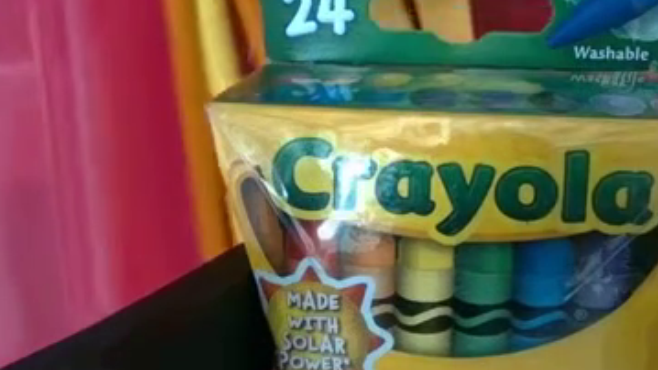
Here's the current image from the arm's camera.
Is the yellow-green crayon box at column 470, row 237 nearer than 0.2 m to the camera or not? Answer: Yes.
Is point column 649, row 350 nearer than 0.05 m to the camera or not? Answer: No.
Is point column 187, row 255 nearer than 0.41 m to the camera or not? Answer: Yes.
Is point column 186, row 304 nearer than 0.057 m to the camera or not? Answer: No.
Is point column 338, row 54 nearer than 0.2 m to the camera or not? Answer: Yes.
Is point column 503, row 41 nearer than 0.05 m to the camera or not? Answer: No.
